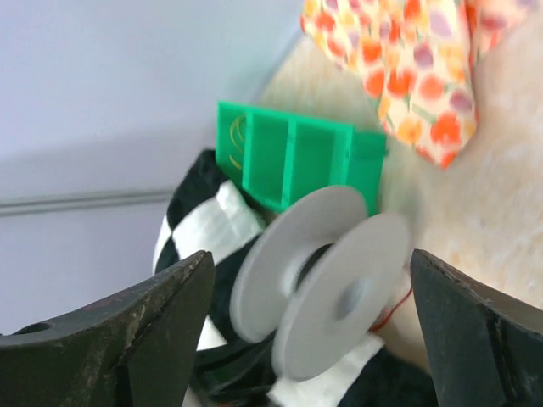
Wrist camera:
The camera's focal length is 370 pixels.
The orange-flowered cloth located at (x=412, y=44) and the green compartment bin located at (x=288, y=154) differ in distance from the gripper's fingertips, and the closer object is the orange-flowered cloth.
The orange-flowered cloth located at (x=412, y=44), when compared with the spool in the photo, sits on the right.
Camera depth of the spool relative to the green compartment bin located at (x=288, y=154): closer.
Sliding the orange-flowered cloth located at (x=412, y=44) over to the spool would move it in the image in this vertical direction: down.
